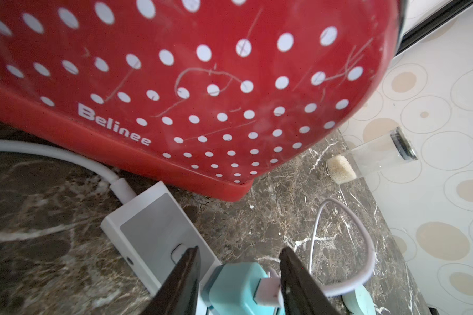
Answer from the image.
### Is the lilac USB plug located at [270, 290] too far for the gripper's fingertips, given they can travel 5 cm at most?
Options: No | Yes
No

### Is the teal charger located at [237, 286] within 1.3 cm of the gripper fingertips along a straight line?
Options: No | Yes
No

